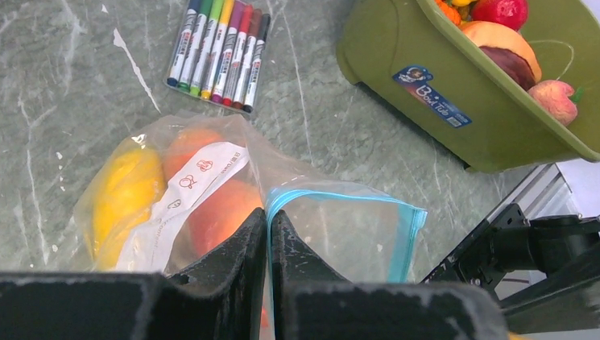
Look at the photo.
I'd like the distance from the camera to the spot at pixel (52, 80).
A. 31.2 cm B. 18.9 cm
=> A.
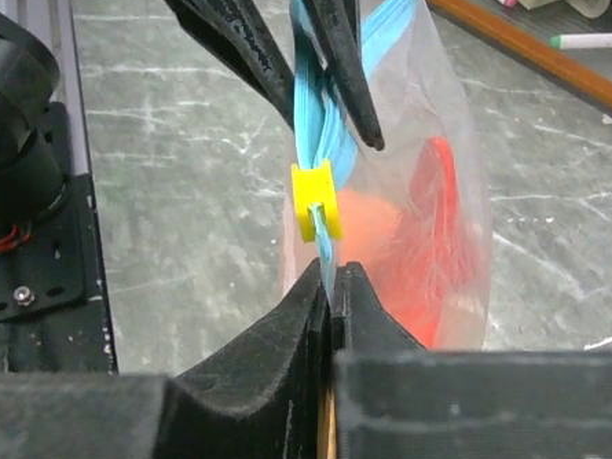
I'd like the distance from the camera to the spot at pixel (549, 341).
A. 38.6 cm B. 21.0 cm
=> A.
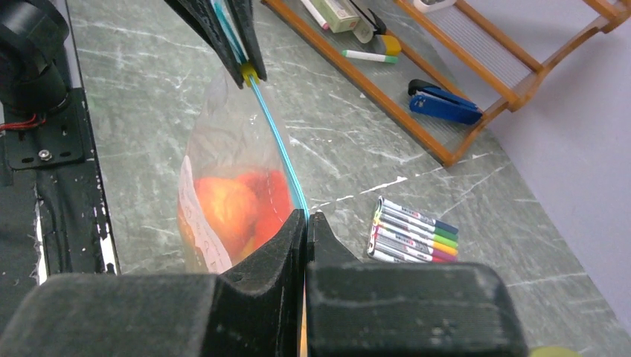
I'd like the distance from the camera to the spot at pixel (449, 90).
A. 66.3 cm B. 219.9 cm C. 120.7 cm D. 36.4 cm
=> A.
